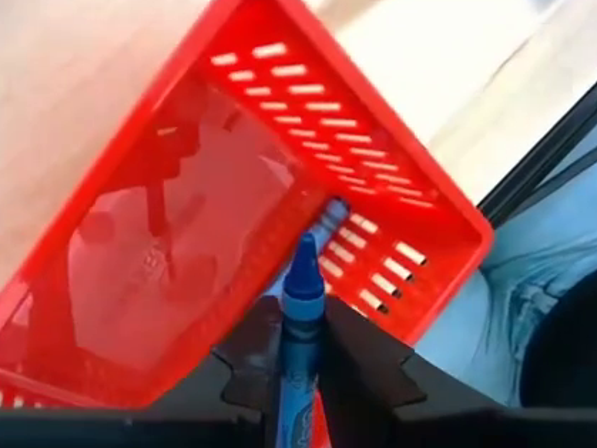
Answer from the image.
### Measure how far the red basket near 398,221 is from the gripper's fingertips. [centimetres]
7.1 cm

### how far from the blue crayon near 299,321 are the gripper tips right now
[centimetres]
1.8 cm

